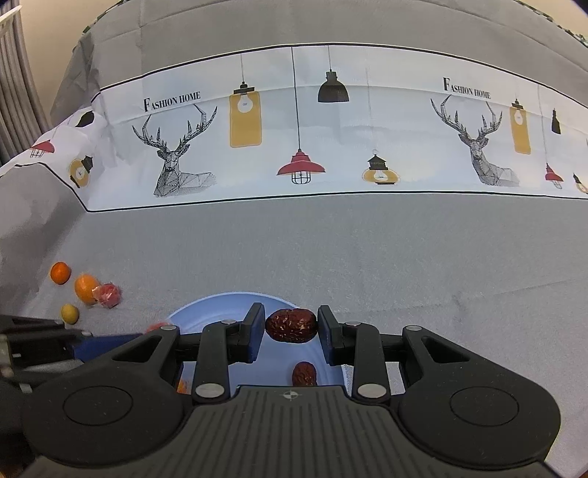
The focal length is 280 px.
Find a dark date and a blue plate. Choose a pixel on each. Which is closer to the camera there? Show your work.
Dark date: pixel (294, 325), depth: about 12.9 cm
Blue plate: pixel (276, 360), depth: about 24.5 cm
Comparison: 12.9 < 24.5
Closer: dark date
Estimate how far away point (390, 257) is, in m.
0.33
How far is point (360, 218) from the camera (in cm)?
38.4
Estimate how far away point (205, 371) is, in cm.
6.5
